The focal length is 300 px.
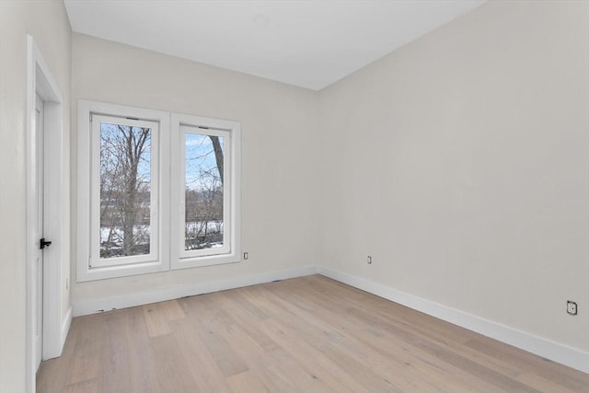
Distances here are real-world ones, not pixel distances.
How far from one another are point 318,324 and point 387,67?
303 centimetres

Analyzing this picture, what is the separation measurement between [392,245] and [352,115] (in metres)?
1.84

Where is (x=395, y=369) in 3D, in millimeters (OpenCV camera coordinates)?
(731, 1254, 2156)

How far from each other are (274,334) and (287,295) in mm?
1014

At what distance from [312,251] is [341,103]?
2308 mm

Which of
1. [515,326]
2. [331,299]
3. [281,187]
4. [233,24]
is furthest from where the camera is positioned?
[281,187]

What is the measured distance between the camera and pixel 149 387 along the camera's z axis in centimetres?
195

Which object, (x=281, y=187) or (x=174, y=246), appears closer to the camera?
(x=174, y=246)

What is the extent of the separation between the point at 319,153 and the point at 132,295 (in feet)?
10.6

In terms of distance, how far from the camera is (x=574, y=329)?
2168 millimetres

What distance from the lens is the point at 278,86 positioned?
4430mm

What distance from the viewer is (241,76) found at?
4.09 m

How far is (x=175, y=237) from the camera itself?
3607mm

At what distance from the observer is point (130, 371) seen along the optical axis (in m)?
2.13

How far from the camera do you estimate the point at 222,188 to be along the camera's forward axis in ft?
13.5

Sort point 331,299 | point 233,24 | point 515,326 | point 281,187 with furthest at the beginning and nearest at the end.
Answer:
point 281,187, point 331,299, point 233,24, point 515,326

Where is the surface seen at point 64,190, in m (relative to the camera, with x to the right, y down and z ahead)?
(-2.04, -0.06, 2.65)

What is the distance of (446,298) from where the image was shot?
118 inches

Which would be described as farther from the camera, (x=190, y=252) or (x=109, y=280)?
(x=190, y=252)

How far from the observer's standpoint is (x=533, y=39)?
94.1 inches

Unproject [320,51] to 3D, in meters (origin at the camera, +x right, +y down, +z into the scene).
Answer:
(0.31, -1.73, 3.55)

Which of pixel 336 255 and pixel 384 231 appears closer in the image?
pixel 384 231

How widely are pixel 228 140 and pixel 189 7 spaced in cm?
168
